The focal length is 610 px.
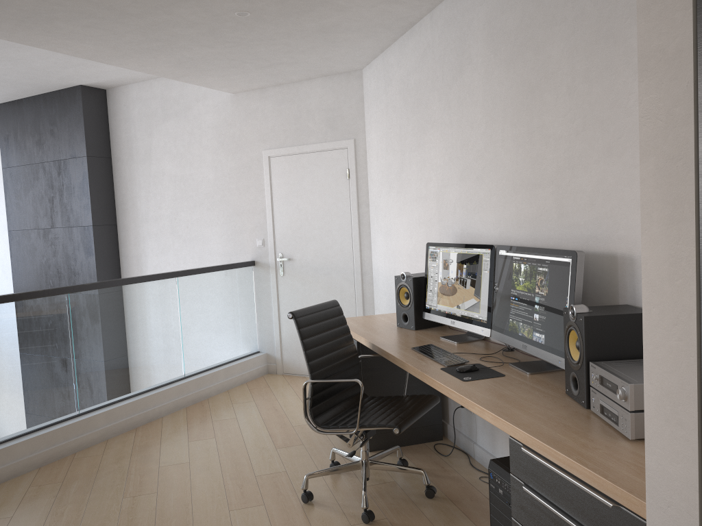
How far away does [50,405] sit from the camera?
3992 millimetres

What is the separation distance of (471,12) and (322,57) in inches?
65.5

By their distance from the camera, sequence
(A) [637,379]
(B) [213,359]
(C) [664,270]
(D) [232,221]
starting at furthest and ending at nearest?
1. (D) [232,221]
2. (B) [213,359]
3. (A) [637,379]
4. (C) [664,270]

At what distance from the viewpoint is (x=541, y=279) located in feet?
8.38

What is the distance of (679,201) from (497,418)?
42.2 inches

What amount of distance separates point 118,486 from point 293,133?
3295 mm

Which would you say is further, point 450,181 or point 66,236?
point 66,236

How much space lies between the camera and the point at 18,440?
3.74 m

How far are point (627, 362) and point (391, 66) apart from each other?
3079mm

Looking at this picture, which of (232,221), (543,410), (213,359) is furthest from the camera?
(232,221)

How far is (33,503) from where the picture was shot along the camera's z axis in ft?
10.8

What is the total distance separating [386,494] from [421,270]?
5.11ft

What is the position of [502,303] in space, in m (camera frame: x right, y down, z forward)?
(0.72, 0.19, 2.91)

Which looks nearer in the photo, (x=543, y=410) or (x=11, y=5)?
(x=543, y=410)

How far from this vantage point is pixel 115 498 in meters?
3.31

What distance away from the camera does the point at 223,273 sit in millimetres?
5497

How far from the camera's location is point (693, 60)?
1.20 m

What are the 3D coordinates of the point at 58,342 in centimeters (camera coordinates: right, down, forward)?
(-195, 53, 405)

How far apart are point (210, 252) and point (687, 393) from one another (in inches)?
209

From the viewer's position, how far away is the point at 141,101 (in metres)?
6.39

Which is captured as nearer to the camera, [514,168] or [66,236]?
[514,168]

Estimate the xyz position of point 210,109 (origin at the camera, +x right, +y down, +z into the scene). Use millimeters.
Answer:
(-1380, -1508, 5956)

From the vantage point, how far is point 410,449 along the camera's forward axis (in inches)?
149
